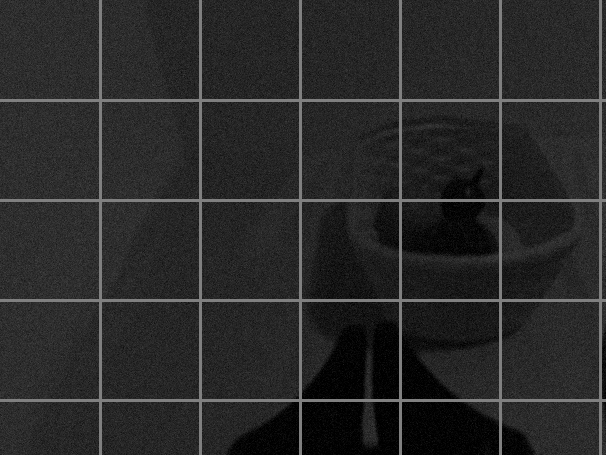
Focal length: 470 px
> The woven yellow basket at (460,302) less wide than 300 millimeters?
yes
